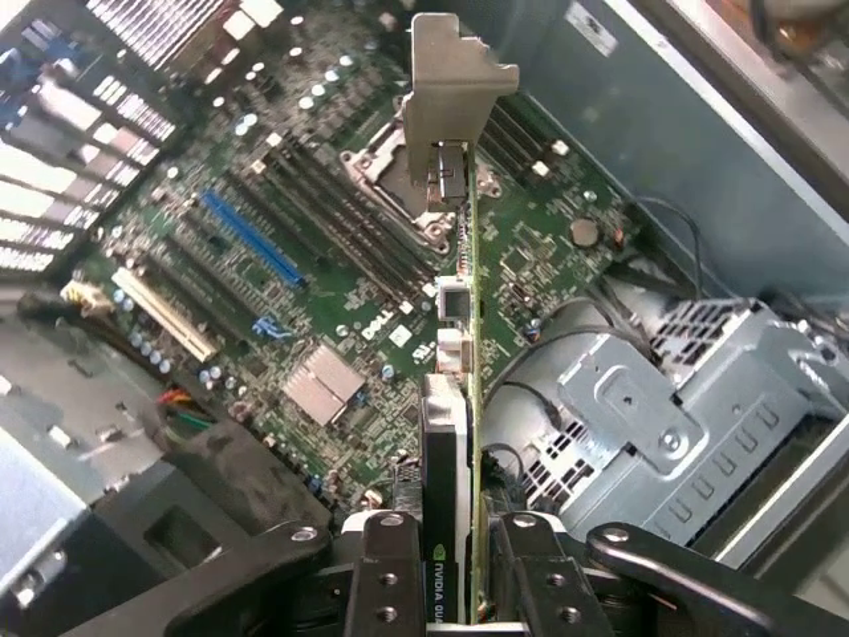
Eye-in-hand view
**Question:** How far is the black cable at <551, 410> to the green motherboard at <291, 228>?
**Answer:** 231 mm

